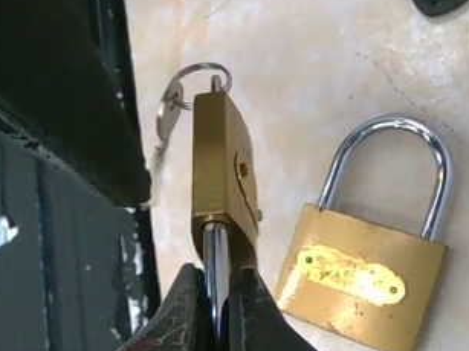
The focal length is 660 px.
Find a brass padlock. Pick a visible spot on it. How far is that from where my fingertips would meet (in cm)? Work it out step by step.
Where the fingertips would meet: at (228, 280), depth ~ 14.9 cm
Brass padlock: at (361, 269), depth ~ 28.0 cm
Forward = object depth - fingertip depth = 28.0 - 14.9 = 13.1 cm
Right of the fingertips ~ 5.3 cm
Down from the fingertips ~ 1.3 cm
Total distance = sqrt(forward**2 + right**2 + down**2) = sqrt(13.1**2 + 5.3**2 + 1.3**2) = 14.2 cm
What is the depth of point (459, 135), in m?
0.291
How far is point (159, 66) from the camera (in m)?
0.372
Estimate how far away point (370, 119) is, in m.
0.308
